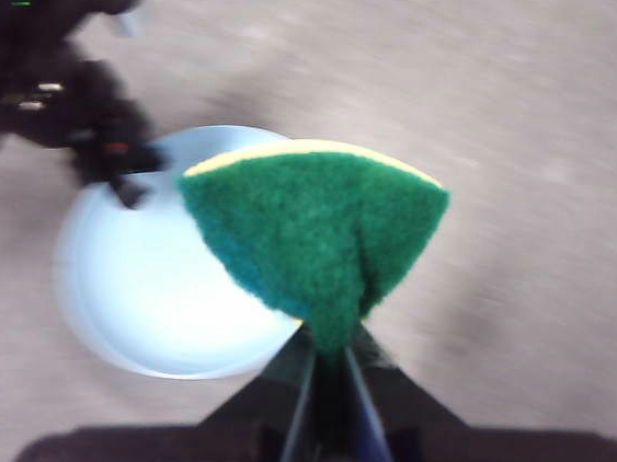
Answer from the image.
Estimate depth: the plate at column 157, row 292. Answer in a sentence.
Seen from the camera, the plate at column 157, row 292 lies at a depth of 0.360 m.
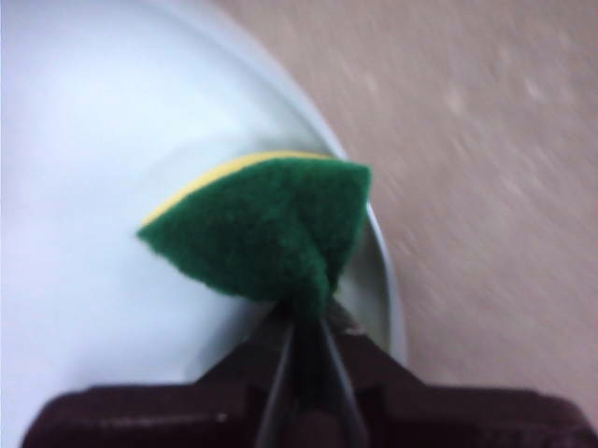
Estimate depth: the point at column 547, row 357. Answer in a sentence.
Seen from the camera, the point at column 547, row 357 lies at a depth of 0.296 m.
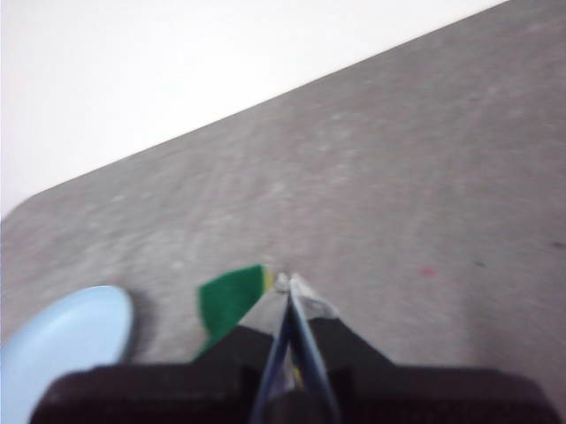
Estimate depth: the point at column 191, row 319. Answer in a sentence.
Seen from the camera, the point at column 191, row 319 lies at a depth of 0.388 m.
